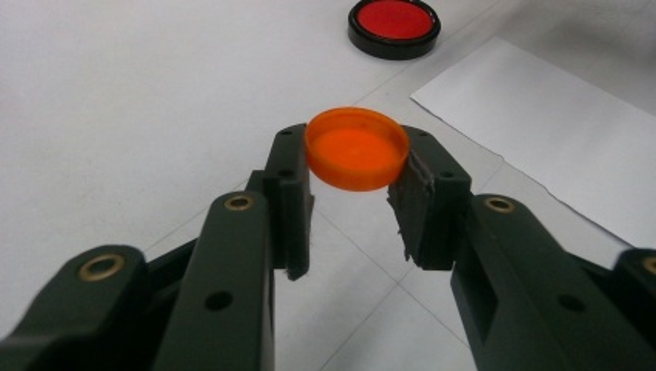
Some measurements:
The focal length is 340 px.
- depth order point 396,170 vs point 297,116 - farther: Point 297,116
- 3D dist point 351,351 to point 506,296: 9 centimeters
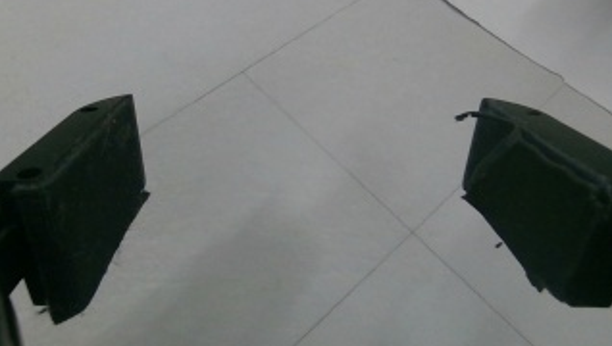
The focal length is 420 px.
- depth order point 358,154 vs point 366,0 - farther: Point 366,0
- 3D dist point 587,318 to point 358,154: 9 centimeters
